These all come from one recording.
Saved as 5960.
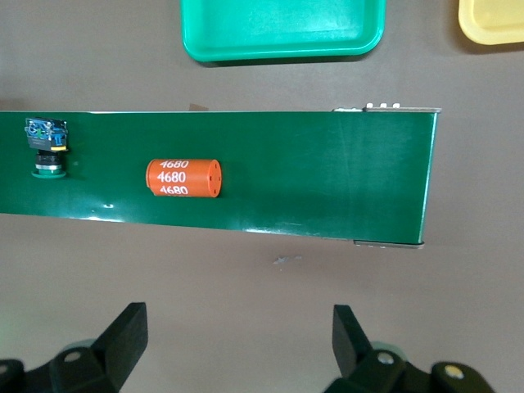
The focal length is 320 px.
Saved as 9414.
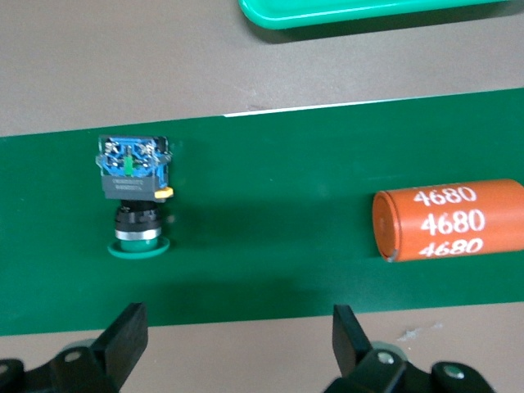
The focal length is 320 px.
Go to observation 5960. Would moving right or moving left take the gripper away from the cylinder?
right

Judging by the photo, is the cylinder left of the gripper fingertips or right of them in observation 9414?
right

